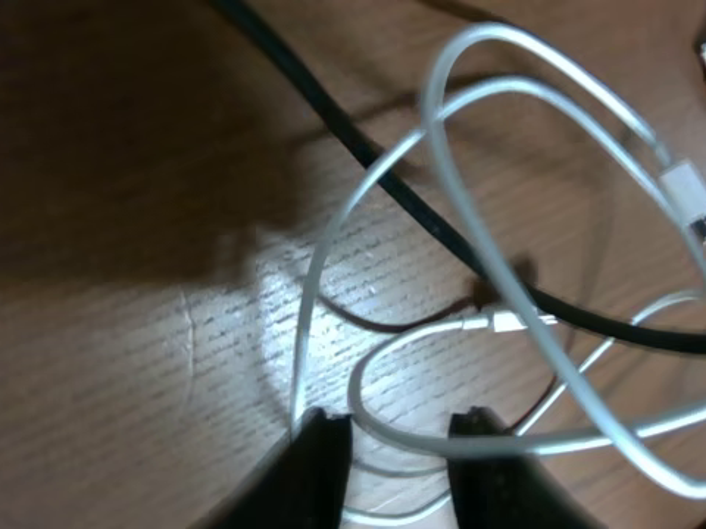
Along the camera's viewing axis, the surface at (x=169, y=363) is 0.121 m out.
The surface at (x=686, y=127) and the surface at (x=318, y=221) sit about 0.134 m from each other.
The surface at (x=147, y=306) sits 0.114 m from the camera.
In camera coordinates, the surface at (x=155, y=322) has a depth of 0.116 m.
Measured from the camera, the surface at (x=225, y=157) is 0.107 m away.
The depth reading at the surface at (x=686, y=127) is 0.155 m.
